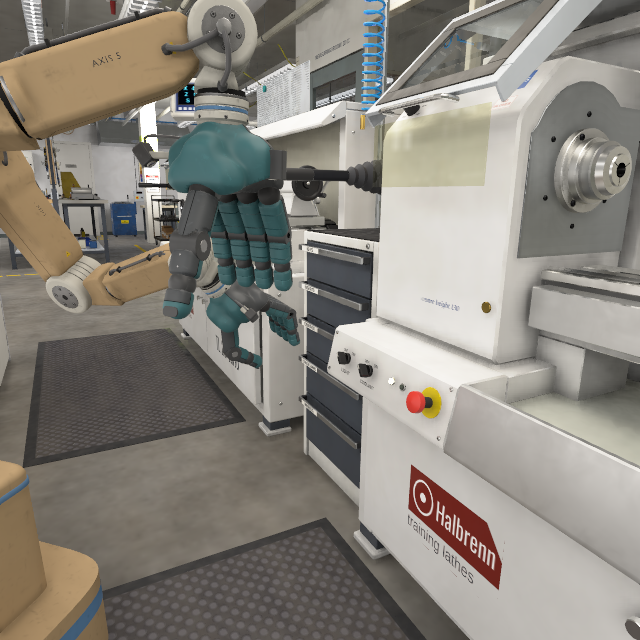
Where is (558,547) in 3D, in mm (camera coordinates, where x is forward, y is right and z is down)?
(770, 378, 361)

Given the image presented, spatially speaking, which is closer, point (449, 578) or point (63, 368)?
point (449, 578)

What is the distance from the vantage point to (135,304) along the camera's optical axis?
4.399m

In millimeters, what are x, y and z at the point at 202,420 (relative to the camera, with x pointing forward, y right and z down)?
(2148, -521, 445)

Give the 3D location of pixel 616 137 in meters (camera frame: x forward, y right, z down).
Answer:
(0.931, 0.569, -0.350)

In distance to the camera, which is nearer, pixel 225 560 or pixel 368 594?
pixel 368 594

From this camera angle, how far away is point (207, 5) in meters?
0.482

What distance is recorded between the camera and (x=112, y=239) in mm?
10424

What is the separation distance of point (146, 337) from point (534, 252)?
2956mm

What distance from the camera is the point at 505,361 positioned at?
0.934 meters

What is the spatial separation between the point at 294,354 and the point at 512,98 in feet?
4.384

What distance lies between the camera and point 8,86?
1.506 ft

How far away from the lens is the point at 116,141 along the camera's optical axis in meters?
10.344

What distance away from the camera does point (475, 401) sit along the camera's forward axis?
2.573 feet

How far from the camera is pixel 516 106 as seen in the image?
0.828 m

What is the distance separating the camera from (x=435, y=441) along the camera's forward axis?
854 mm

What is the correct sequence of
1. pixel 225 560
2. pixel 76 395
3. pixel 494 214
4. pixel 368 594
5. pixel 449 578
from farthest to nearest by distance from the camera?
1. pixel 76 395
2. pixel 225 560
3. pixel 368 594
4. pixel 449 578
5. pixel 494 214

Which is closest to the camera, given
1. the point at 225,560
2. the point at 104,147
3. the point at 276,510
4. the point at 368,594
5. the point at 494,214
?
the point at 494,214

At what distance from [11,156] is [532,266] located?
0.996m

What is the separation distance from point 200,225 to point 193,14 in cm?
20.6

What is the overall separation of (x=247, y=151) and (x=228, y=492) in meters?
1.384

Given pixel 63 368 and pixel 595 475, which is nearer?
pixel 595 475

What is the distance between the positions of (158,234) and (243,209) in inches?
385.68
